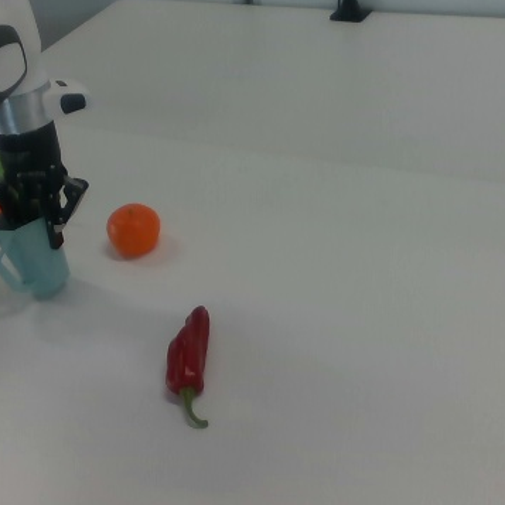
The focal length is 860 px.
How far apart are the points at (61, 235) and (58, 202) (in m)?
0.044
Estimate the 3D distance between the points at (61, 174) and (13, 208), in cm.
8.8
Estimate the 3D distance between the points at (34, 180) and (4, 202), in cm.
6.2
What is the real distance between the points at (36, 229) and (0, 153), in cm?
12.8
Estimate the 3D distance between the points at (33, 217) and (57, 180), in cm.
7.2
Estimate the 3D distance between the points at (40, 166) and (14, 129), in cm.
6.0
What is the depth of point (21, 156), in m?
1.032
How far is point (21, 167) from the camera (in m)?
1.039
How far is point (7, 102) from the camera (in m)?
0.991
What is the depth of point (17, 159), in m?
1.035
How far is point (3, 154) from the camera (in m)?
1.038
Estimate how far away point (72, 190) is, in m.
1.066
